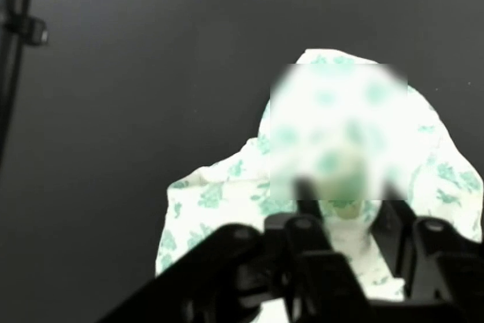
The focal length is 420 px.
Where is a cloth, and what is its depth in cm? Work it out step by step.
Position in the image: (336, 114)
Edges: (223, 159), (483, 189)
Size in the image = sqrt((483 - 223)^2 + (189 - 159)^2) = 262 px
Physical size: about 14.7 cm
Distance = focal length * physical size / size in the image = 420 * 14.7 / 262 = 23.6 cm
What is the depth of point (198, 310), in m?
0.096
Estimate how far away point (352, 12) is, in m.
0.231
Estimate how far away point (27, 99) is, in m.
0.242
